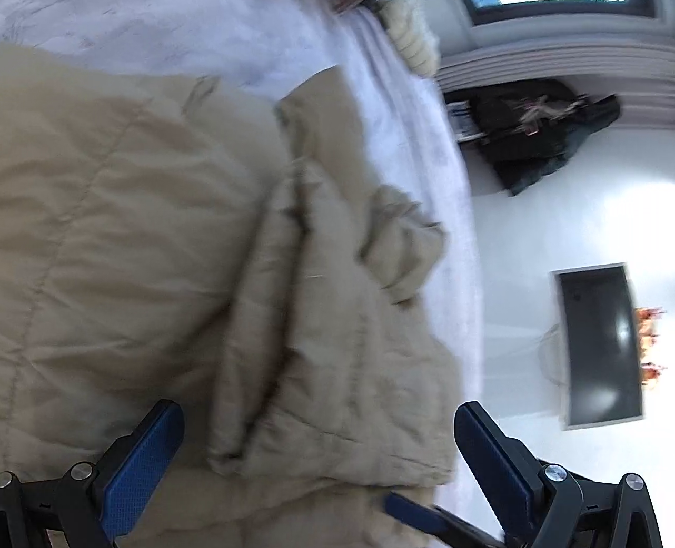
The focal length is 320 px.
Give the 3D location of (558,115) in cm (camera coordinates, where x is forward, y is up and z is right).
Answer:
(131.6, 89.3, 120.4)

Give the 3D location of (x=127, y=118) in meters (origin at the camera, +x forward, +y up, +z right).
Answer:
(0.082, 0.054, -0.067)

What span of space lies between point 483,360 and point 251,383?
1.589 meters

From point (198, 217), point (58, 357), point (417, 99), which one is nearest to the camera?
point (58, 357)

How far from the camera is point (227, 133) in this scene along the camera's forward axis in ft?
0.432

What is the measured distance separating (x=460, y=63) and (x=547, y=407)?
1695mm

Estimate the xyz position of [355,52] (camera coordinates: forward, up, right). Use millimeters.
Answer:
(455, 374, 37)

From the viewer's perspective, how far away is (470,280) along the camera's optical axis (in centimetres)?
81.0

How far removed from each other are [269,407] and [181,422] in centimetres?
3.5

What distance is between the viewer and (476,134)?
150.7cm

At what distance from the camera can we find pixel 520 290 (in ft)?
4.830

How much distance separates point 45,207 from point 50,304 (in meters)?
0.029

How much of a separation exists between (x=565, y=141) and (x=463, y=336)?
1386 millimetres

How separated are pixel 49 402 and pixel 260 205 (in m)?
0.116

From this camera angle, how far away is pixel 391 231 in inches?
9.92

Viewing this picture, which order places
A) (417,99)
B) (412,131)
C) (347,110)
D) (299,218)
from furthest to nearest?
1. (417,99)
2. (412,131)
3. (347,110)
4. (299,218)

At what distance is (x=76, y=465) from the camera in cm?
5.4

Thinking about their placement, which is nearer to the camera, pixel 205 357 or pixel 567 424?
pixel 205 357

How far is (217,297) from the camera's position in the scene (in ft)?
0.394

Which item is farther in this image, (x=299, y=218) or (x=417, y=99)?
(x=417, y=99)

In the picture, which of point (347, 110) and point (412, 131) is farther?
point (412, 131)

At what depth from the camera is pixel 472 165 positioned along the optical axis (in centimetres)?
181.9

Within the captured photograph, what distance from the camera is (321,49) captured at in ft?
1.182
